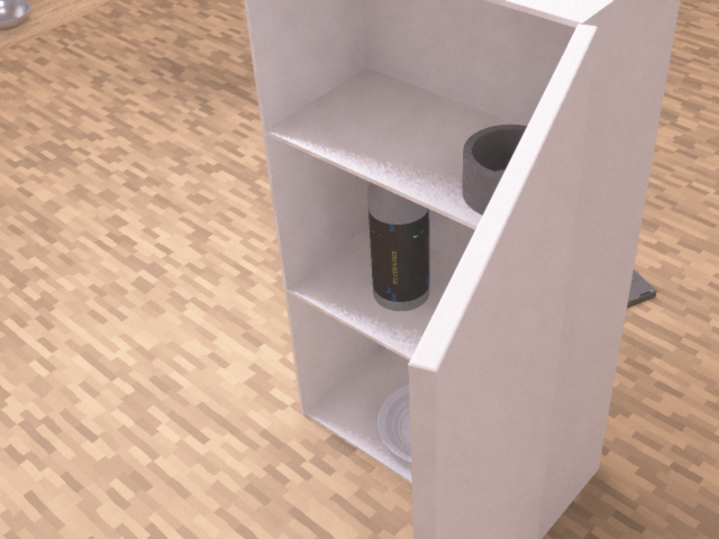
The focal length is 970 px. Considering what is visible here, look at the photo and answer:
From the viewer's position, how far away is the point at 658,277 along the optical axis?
152.5cm

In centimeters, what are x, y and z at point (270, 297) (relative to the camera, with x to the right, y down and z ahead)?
(-14.2, 4.4, 153.8)

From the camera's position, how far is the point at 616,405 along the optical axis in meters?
1.33

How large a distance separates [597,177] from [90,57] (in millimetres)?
1613

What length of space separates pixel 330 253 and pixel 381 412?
0.24 metres

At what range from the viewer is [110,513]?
1239mm

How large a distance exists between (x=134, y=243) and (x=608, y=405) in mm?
871

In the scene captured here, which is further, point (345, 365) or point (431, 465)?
point (345, 365)

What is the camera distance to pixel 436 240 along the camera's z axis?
1225 mm

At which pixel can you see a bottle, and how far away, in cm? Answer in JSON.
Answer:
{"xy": [398, 249], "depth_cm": 109.3}

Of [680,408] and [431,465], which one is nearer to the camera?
[431,465]

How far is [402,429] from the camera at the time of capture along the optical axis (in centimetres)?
130.7

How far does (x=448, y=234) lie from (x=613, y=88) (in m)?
0.43

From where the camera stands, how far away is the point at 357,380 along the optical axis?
138.6cm

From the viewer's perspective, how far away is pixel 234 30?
2247mm

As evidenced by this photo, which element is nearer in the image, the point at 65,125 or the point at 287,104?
the point at 287,104

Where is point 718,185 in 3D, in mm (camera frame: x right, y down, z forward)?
(629, -147, 1699)

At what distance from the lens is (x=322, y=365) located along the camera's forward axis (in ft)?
4.38
